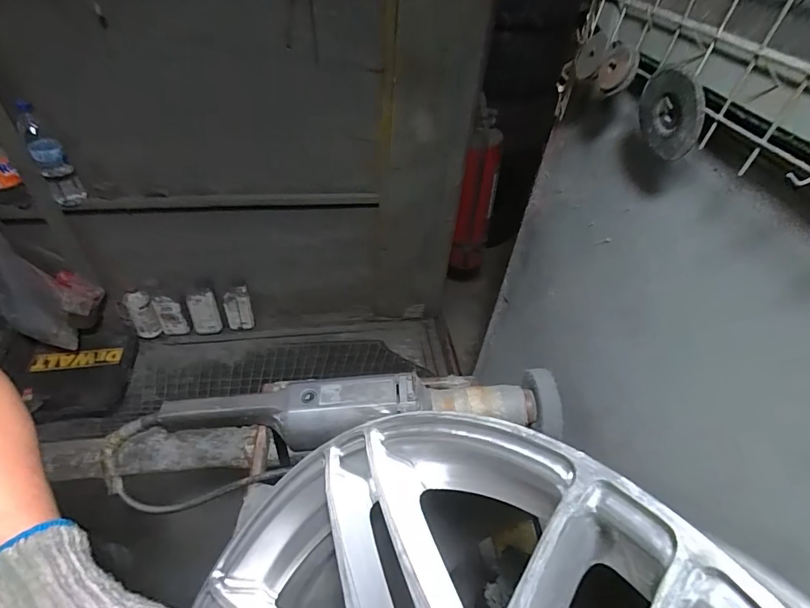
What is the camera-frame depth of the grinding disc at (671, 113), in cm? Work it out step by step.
Edges: (671, 66), (671, 161)
Physical size across the view ≈ 10.2 cm
Size in pixels = 161 - 66 = 95 px
Focal length ≈ 420 px
Distance = focal length · physical size / size in pixels = 420 · 10.2 / 95 = 45.1 cm
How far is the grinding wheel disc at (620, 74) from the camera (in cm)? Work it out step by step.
Edges: (624, 44), (602, 97)
Physical size across the view ≈ 7.3 cm
Size in pixels = √((624 - 602)² + (97 - 44)²) = 57 px
Distance = focal length · physical size / size in pixels = 420 · 7.3 / 57 = 53.8 cm
